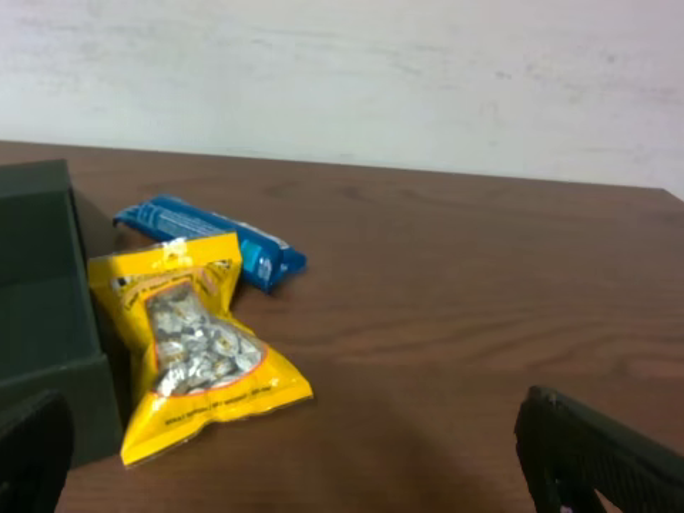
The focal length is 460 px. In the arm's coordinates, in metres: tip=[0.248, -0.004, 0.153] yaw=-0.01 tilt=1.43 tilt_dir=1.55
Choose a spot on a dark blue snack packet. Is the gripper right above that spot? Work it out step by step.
Dark blue snack packet: pixel (167, 218)
Going straight down, the gripper lands: below the image
Error right in the image ≈ -0.103 m
Error up in the image ≈ 0.297 m
Image right, in the arm's axes = (cos(yaw), sin(yaw)) = (cos(-0.01), sin(-0.01)) = (1.000, -0.010)
Image up, in the arm's axes = (-sin(yaw), cos(yaw)) = (0.010, 1.000)
Move = error right * image right + error up * image up = -0.103 * (1.000, -0.010) + 0.297 * (0.010, 1.000) = (-0.100, 0.298) m
Target = tip + move = (0.248, -0.004) + (-0.100, 0.298) = (0.148, 0.294) m
Distance to move = sqrt((-0.100)^2 + 0.298^2) = 0.314 m
Lined up (within 0.02 m)? 0.314 >= 0.02, so no
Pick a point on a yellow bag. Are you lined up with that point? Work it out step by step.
Yellow bag: pixel (211, 375)
Going straight down, the gripper lands: below the image
Error right in the image ≈ -0.039 m
Error up in the image ≈ 0.128 m
Image right, in the arm's axes = (cos(yaw), sin(yaw)) = (cos(-0.01), sin(-0.01)) = (1.000, -0.010)
Image up, in the arm's axes = (-sin(yaw), cos(yaw)) = (0.010, 1.000)
Move = error right * image right + error up * image up = -0.039 * (1.000, -0.010) + 0.128 * (0.010, 1.000) = (-0.038, 0.128) m
Target = tip + move = (0.248, -0.004) + (-0.038, 0.128) = (0.210, 0.124) m
Distance to move = sqrt((-0.038)^2 + 0.128^2) = 0.134 m
Lined up (within 0.02 m)? 0.134 >= 0.02, so no
